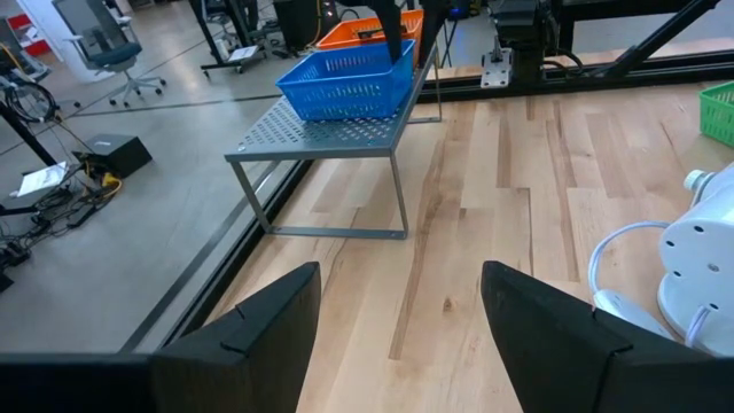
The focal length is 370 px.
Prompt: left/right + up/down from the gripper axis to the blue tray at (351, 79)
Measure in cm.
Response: left: 3.3 centimetres, then up: 5.0 centimetres

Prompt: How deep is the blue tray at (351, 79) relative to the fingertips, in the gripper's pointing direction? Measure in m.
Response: approximately 0.347 metres

